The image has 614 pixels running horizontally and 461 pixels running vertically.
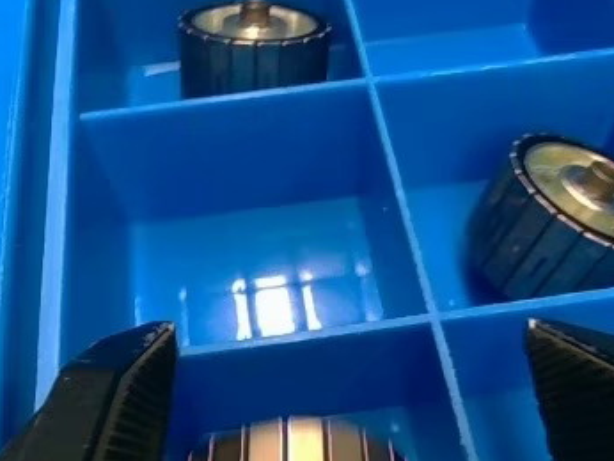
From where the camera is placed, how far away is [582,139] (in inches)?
6.22

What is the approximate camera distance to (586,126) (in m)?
0.156

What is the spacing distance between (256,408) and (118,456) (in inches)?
1.92

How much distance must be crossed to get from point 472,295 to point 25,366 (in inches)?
3.63

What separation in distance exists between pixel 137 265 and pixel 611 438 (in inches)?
4.10

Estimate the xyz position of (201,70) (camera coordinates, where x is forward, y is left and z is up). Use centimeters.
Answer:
(15.8, 2.4, 3.6)

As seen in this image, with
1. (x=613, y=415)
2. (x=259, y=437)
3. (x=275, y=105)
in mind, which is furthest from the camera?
(x=275, y=105)

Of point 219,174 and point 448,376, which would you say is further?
point 219,174

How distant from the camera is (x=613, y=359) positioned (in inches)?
3.27

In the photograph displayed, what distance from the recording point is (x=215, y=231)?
0.520 ft

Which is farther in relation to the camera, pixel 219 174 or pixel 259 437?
pixel 219 174

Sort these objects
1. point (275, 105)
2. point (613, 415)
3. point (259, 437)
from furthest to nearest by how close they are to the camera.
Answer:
point (275, 105)
point (259, 437)
point (613, 415)

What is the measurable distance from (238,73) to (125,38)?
1.54 inches

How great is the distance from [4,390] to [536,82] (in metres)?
0.114

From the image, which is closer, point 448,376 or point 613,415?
point 613,415

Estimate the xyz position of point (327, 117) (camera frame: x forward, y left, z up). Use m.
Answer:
(0.142, -0.004, 0.023)

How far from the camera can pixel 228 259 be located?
155mm

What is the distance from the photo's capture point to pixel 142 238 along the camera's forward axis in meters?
0.157

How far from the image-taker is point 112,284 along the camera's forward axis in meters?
0.137

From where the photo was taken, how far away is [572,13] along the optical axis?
0.173 m

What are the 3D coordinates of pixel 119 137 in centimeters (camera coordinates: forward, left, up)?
(13.6, 3.7, 1.8)

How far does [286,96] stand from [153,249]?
0.155 ft

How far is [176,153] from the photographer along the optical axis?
14.2 cm
